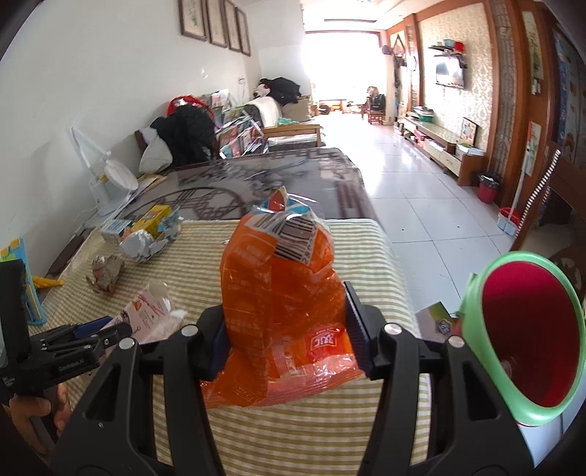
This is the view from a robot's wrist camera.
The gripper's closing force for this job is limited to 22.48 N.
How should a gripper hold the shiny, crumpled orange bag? Gently, without squeezing hard
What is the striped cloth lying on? The long dark table
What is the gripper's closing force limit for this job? 22.48 N
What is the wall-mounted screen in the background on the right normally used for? It is normally used for watching videos or television programmes.
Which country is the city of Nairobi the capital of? Nairobi is the capital of Kenya.
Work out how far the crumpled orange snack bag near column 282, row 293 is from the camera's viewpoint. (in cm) 8.8
